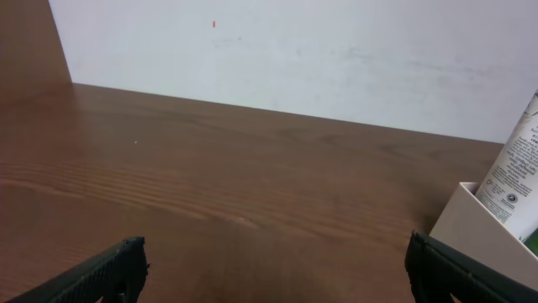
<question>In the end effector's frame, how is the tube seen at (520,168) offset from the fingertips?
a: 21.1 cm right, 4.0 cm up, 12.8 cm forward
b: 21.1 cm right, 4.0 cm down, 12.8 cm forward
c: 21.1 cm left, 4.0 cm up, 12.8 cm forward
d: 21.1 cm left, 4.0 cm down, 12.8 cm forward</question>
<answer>b</answer>
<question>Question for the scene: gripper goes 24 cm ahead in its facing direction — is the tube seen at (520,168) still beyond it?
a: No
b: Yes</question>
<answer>a</answer>
